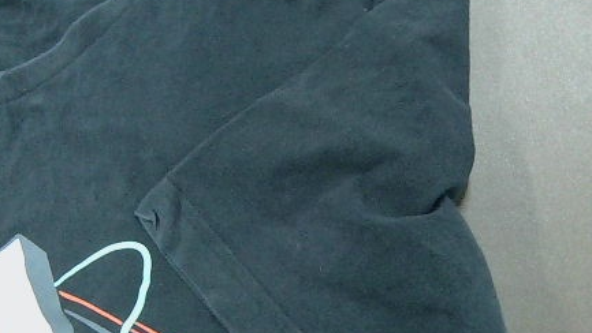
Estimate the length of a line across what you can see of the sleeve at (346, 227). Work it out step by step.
True size: about 14.0 cm
Edge pixels: (161, 251), (458, 213)
Size in the image = sqrt((458 - 161)^2 + (251 - 213)^2) = 299 px
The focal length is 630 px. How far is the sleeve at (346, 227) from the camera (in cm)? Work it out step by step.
Depth = focal length * true size / size in the image = 630 * 14.0 / 299 = 29.5 cm
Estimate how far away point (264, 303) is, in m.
0.281
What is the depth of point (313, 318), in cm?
27.1
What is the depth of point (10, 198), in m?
0.338
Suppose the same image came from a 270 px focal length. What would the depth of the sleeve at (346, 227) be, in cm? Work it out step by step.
Depth = focal length * true size / size in the image = 270 * 14.0 / 299 = 12.6 cm
